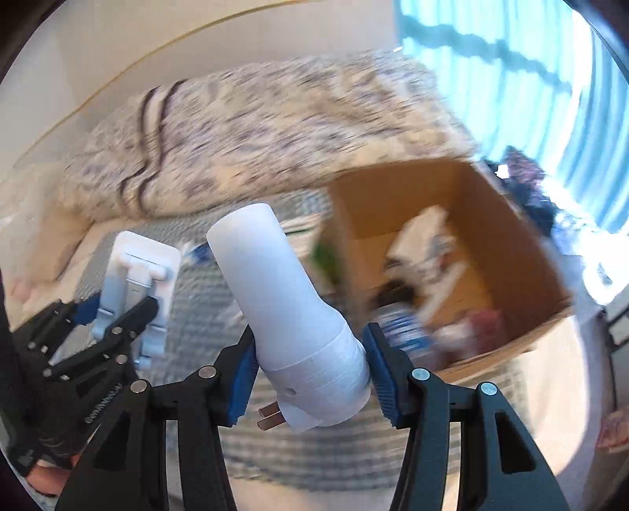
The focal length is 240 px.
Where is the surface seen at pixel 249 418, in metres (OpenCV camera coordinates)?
(-0.088, 0.208, 0.270)

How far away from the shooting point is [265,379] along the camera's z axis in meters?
0.31

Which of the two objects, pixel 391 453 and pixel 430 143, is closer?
pixel 391 453

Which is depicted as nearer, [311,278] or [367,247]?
[311,278]

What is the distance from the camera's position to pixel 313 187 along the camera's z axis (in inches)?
20.98

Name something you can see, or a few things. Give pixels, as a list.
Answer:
- cardboard box [531, 252]

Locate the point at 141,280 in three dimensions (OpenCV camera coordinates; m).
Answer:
(-0.134, 0.013, 0.153)

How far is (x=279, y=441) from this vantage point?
248 mm

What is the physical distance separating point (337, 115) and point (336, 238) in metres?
0.43

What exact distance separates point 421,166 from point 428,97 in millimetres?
415

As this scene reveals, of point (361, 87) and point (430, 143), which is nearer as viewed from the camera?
point (430, 143)

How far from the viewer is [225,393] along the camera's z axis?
6.7cm

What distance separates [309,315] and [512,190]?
1.83m

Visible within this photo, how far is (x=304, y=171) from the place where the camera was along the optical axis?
20.28 inches

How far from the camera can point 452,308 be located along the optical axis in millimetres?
316

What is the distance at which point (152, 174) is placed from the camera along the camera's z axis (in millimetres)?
640

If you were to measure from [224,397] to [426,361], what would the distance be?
8.22 inches

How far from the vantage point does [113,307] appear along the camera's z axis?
144 mm
